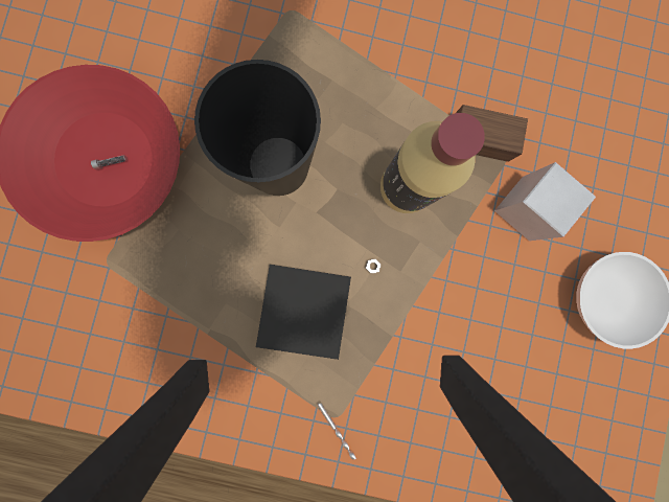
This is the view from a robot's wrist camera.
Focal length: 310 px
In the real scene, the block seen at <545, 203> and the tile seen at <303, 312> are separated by twenty-four centimetres, point to point.
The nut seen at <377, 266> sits thirty-one centimetres from the camera.
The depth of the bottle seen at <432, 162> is twenty-one centimetres.
